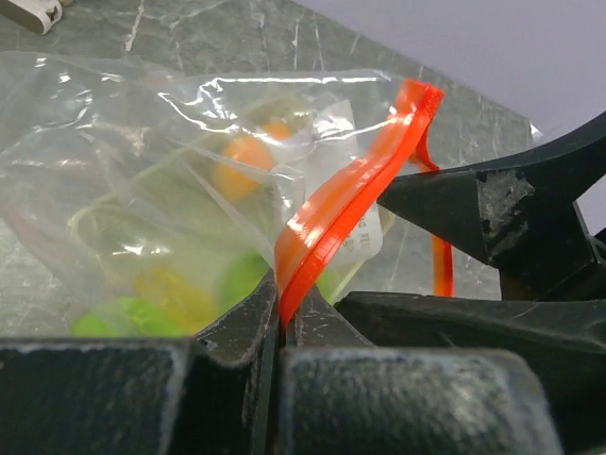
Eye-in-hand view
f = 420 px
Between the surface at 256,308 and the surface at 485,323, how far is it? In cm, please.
6.7 centimeters.
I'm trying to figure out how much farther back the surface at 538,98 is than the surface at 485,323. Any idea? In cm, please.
74.3 centimeters.
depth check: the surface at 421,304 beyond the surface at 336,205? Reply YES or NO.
YES.
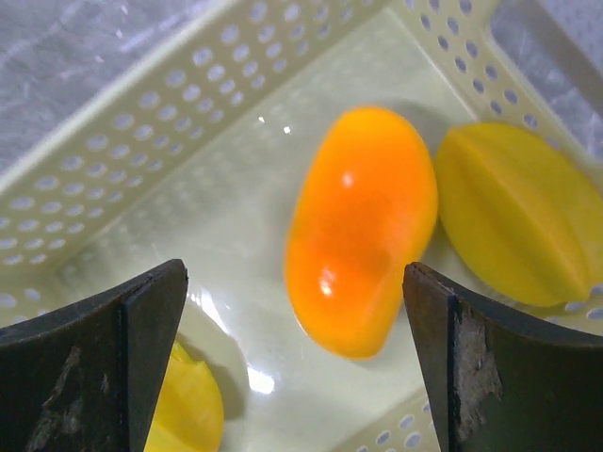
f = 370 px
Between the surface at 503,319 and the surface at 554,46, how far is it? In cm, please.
19.9 centimeters.
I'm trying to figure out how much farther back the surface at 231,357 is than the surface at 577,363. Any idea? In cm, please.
17.0 centimeters.
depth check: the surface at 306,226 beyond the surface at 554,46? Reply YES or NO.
NO.
